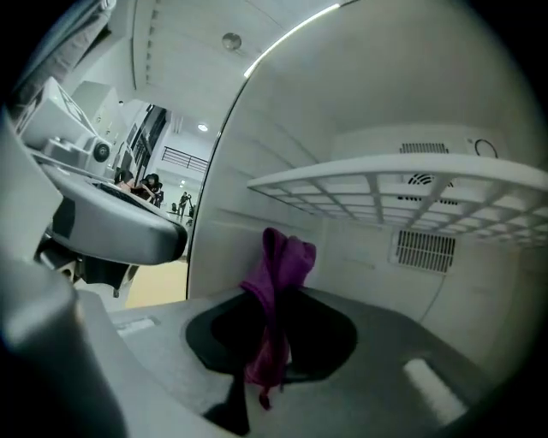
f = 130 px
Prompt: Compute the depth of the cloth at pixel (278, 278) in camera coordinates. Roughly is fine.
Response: 0.09 m or so.

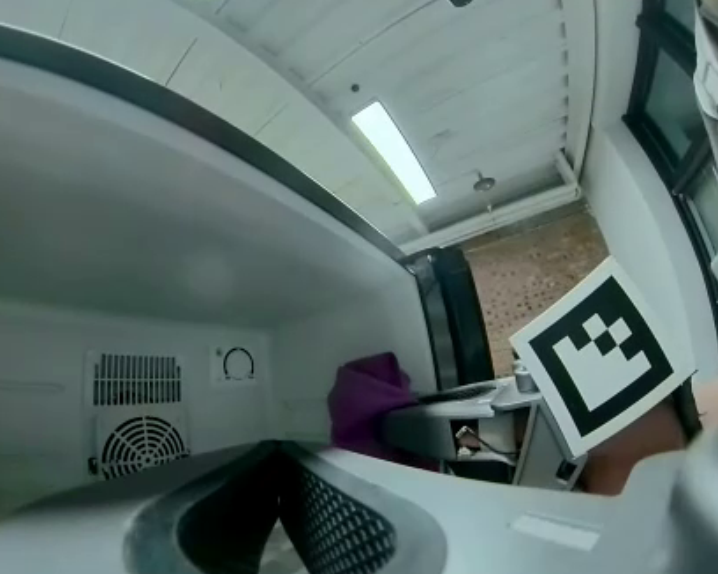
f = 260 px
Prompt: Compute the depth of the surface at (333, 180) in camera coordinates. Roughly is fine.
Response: 2.49 m or so.

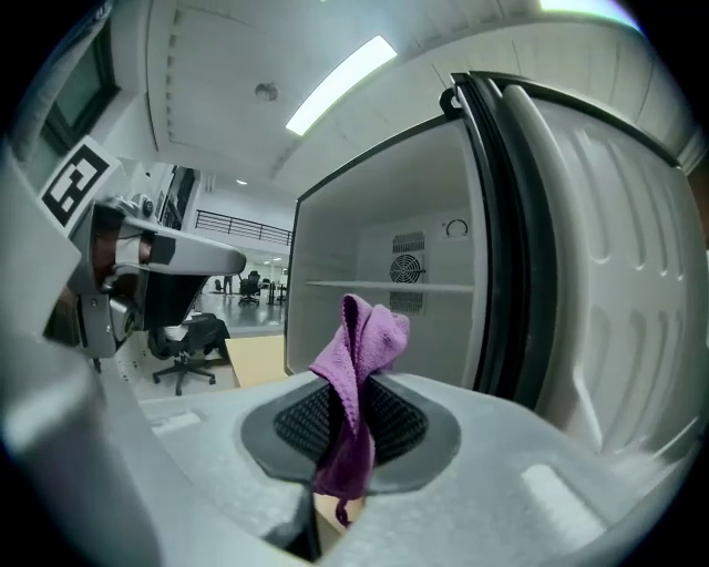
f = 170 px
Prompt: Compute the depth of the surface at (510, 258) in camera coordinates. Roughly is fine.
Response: 0.08 m or so.

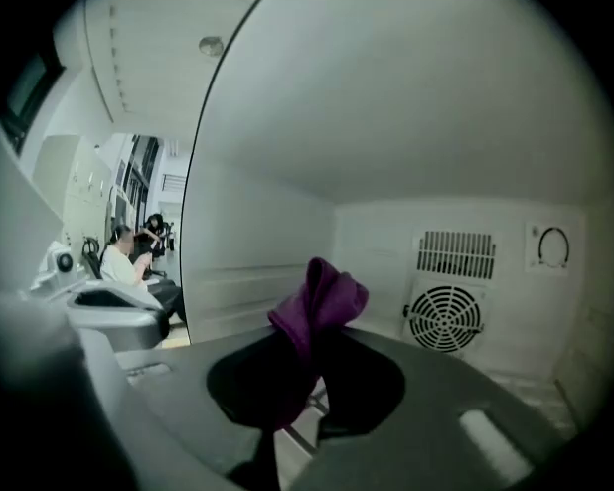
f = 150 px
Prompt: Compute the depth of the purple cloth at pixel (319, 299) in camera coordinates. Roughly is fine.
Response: 0.10 m or so.

